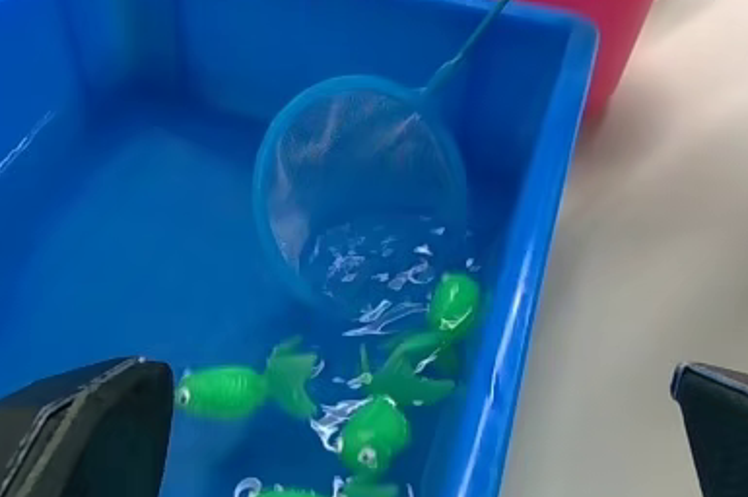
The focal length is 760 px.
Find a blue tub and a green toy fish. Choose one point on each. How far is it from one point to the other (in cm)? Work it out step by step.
Blue tub: at (18, 189), depth ≈ 25.0 cm
Green toy fish: at (375, 435), depth ≈ 18.8 cm
Offset in the image plane ≈ 14.2 cm
Depth offset = 25.0 - 18.8 = 6.2 cm
Total distance = √(offset in the image plane² + depth offset²) = √(14.2² + 6.2²) = 15.5 cm
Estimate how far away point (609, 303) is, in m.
0.264
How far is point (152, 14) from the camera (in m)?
0.274
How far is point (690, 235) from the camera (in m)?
0.296
